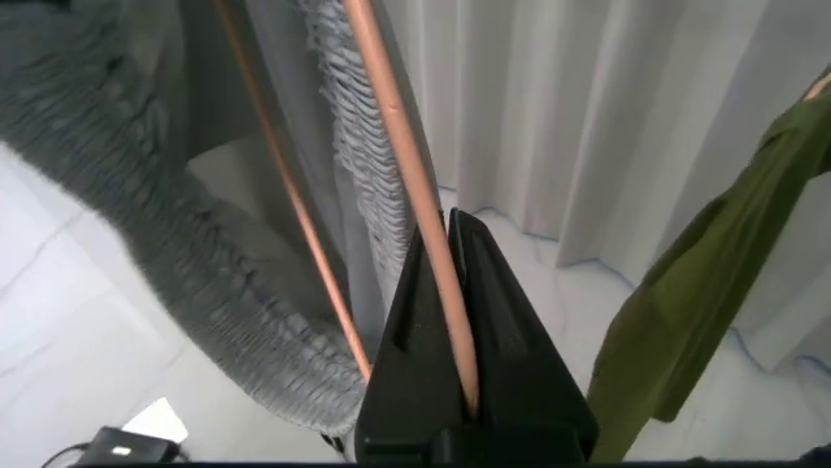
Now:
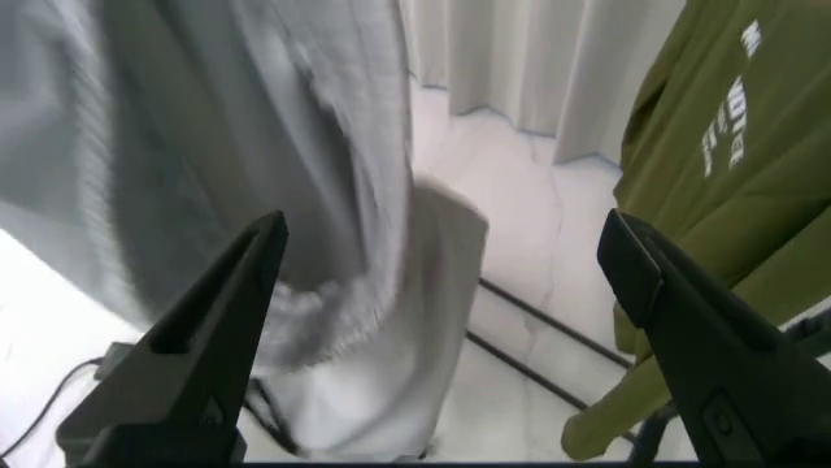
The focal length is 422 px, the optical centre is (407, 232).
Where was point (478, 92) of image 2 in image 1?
[485, 197]
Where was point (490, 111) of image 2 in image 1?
[496, 213]
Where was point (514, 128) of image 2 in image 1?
[519, 230]
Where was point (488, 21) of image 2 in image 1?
[496, 135]
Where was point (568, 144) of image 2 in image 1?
[570, 249]
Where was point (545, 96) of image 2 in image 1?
[548, 204]
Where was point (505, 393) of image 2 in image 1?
out of view
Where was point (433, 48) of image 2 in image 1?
[444, 154]
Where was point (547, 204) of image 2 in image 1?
[550, 306]
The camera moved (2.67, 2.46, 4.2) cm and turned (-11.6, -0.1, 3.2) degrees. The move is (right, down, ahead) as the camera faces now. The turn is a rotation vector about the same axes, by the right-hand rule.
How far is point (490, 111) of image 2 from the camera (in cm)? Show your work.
In image 1: (496, 213)
Lens distortion: small
Without the rotation = (496, 213) rotated by (11.6, 0.1, -3.2) degrees = (496, 120)
Disparity in y = 120 - 111 = 9 px, too small to triangulate
Depth ~ 152.2 cm
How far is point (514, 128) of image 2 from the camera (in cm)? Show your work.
In image 1: (519, 230)
Lens distortion: small
Without the rotation = (519, 230) rotated by (11.6, 0.1, -3.2) degrees = (520, 137)
Disparity in y = 137 - 128 = 9 px, too small to triangulate
Depth ~ 146.3 cm
